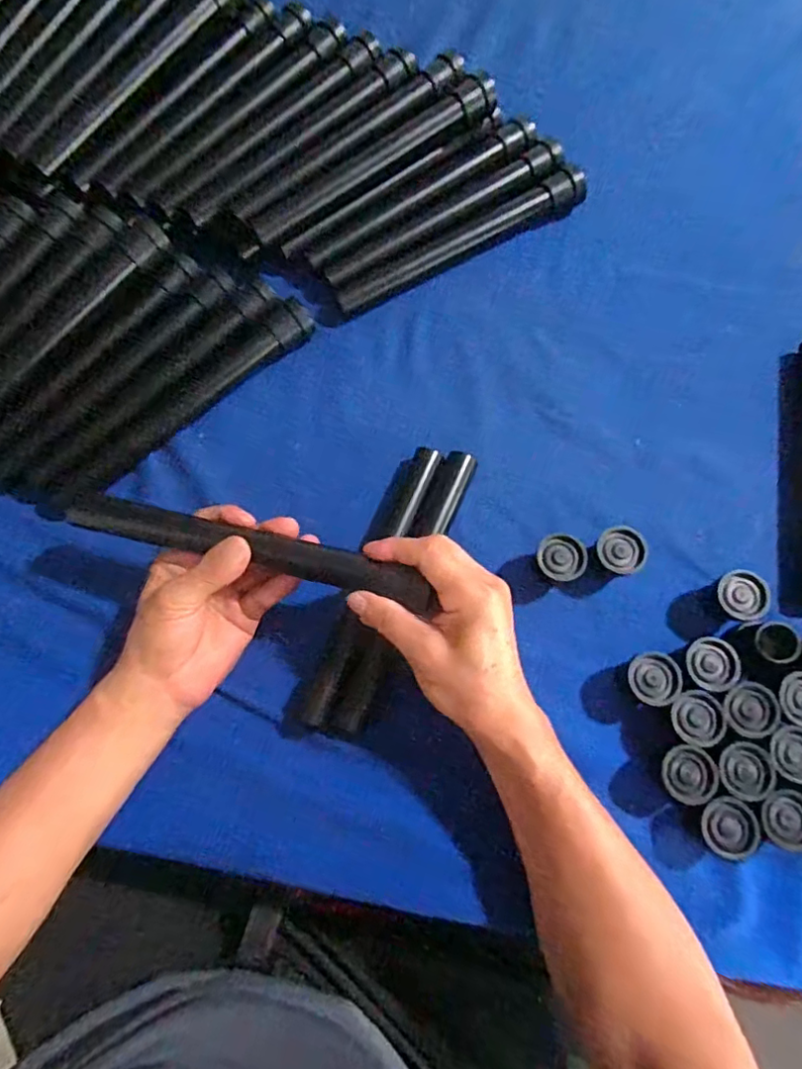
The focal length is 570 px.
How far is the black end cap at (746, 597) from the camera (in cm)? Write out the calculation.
Edge pixels: (716, 596), (770, 596)
True span ≈ 4.0 cm
Span in pixels = 770 − 716 = 54 px
Depth = focal length × true span ÷ span in pixels = 570 × 4.0 ÷ 54 = 42.2 cm
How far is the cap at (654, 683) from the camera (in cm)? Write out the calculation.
Edge pixels: (626, 680), (683, 680)
True span ≈ 4.0 cm
Span in pixels = 683 − 626 = 57 px
Depth = focal length × true span ÷ span in pixels = 570 × 4.0 ÷ 57 = 40.0 cm
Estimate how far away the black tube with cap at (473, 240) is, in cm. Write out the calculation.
Edge pixels: (340, 310), (584, 179)
True span ≈ 24.7 cm
Span in pixels = √((584 − 340)² + (310 − 179)²) = 277 px
Depth = focal length × true span ÷ span in pixels = 570 × 24.7 ÷ 277 = 50.8 cm
